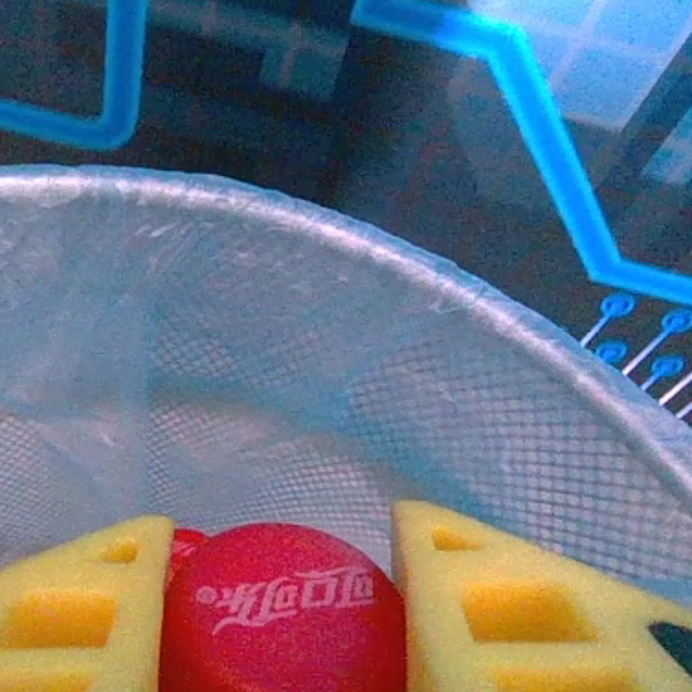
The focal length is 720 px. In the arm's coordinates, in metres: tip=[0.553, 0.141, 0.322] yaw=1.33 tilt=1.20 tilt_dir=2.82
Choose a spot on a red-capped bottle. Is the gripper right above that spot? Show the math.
Red-capped bottle: at (278, 641)
Going straight down, the gripper lands at: (281, 547)
Error right in the picture ≈ -0.004 m
Error up in the picture ≈ -0.014 m
Picture right, in the arm's axes = (cos(yaw), sin(yaw)) = (cos(1.33), sin(1.33)) = (0.238, 0.971)
Picture up, in the arm's axes = (-sin(yaw), cos(yaw)) = (-0.971, 0.238)
Move = error right * picture right + error up * picture up = -0.004 * (0.238, 0.971) + (-0.014) * (-0.971, 0.238) = (0.013, -0.007) m
New position = tip + move = (0.553, 0.141) + (0.013, -0.007) = (0.566, 0.134) m
Length of the move = sqrt(0.013^2 + (-0.007)^2) = 0.015 m
Lined up (within 0.02 m)? 0.015 < 0.02, so yes
